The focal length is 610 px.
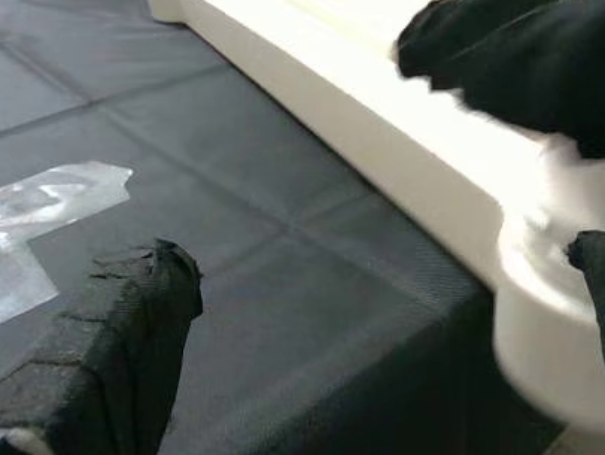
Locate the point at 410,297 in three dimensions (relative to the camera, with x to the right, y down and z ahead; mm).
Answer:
(37, 24, 205)

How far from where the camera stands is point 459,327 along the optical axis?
0.658ft

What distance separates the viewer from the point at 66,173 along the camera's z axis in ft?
1.001

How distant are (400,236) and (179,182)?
0.111 m

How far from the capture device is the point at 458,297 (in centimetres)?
20.4

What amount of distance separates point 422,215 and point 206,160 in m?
0.121

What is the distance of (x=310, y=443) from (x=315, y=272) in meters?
0.066

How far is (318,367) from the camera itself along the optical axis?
18.2 centimetres

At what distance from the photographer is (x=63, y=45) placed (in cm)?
50.2

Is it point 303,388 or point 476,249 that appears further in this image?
point 476,249

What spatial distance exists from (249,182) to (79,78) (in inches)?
8.36

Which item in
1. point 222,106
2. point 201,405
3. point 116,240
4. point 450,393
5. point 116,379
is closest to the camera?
point 116,379

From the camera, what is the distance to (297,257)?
0.230 metres

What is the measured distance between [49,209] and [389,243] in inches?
5.96

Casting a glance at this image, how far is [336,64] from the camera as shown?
296 millimetres

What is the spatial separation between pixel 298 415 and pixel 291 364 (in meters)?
0.017

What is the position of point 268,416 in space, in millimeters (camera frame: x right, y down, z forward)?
(-9, 52, 169)

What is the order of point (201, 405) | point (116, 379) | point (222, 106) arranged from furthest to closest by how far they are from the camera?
point (222, 106), point (201, 405), point (116, 379)

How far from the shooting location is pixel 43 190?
291mm

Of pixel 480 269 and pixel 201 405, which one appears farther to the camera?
pixel 480 269

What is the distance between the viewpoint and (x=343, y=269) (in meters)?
0.221

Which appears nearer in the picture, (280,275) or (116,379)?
(116,379)

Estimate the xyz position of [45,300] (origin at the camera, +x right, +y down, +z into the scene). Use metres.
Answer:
(-0.089, 0.025, 0.221)
